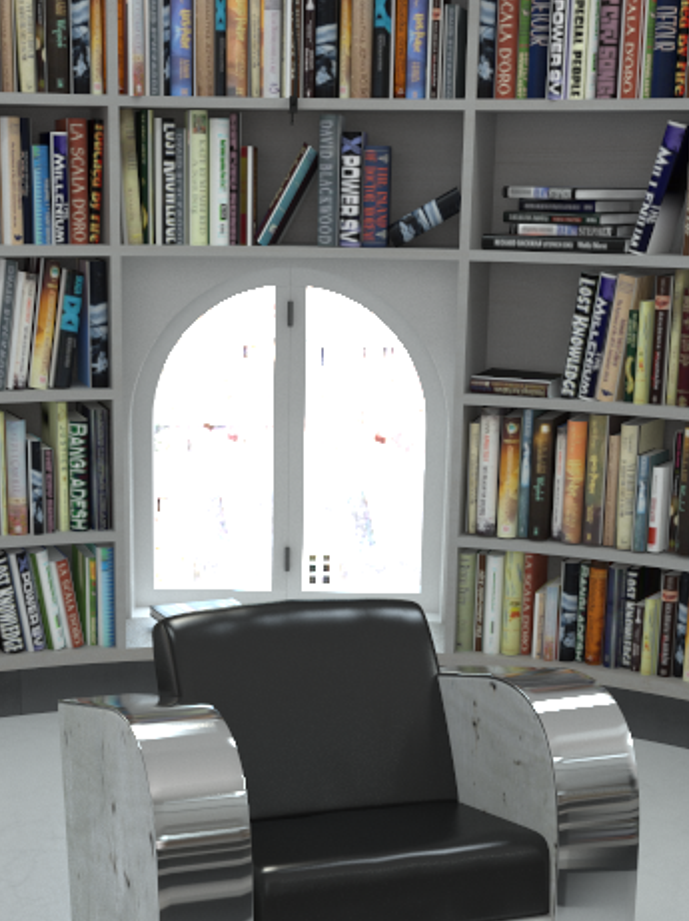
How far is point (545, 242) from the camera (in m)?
4.746
